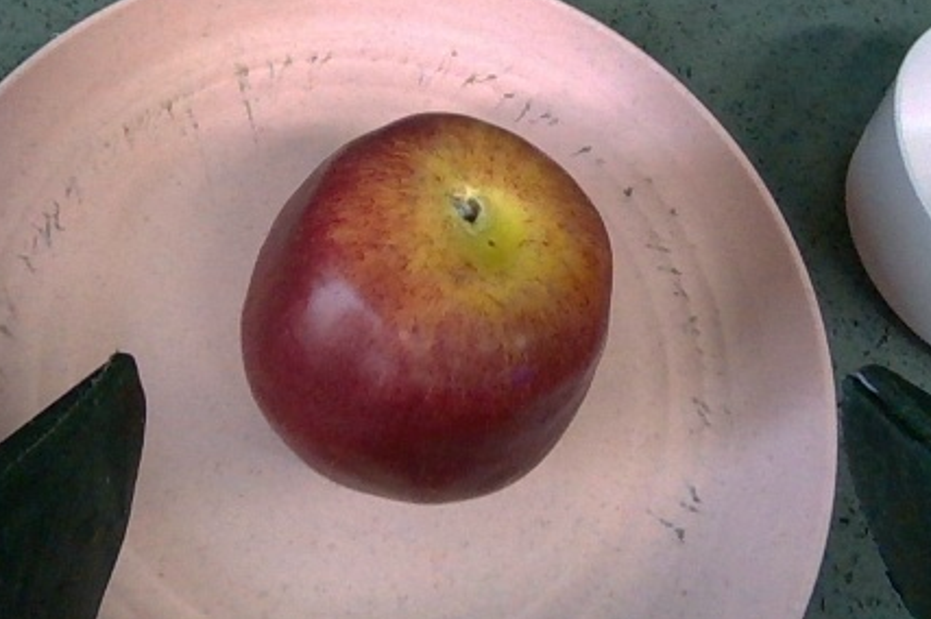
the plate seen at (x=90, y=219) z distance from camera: 0.23 meters.
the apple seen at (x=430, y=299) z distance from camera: 0.16 meters.
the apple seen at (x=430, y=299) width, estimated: 0.07 meters.
